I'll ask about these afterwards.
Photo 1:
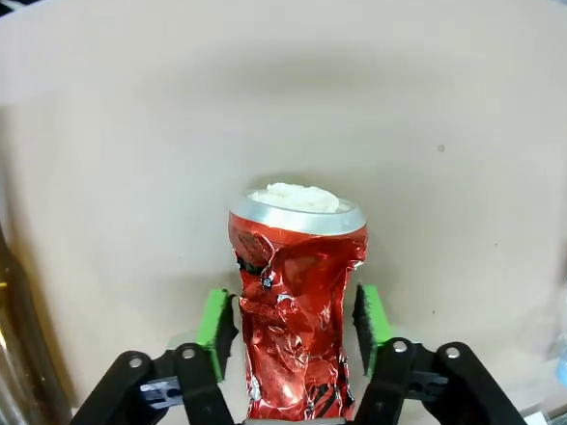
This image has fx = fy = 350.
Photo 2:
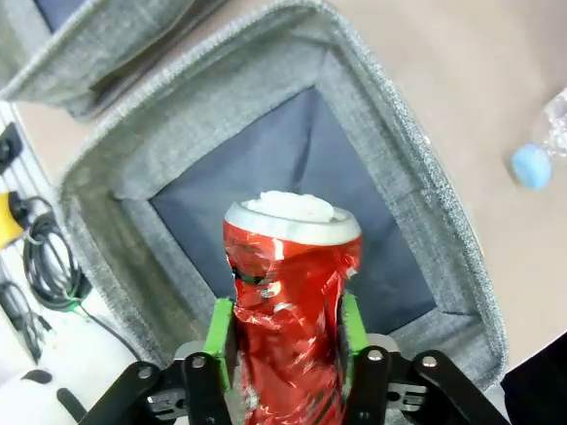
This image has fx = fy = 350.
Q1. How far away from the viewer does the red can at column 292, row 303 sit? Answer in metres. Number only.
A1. 0.122

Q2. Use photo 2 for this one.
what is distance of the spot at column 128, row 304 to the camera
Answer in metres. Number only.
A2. 0.224

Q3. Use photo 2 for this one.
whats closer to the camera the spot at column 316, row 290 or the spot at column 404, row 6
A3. spot at column 316, row 290

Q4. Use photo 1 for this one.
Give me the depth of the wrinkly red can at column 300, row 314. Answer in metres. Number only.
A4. 0.123

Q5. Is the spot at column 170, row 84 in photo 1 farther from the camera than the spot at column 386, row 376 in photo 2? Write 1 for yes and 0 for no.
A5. 1

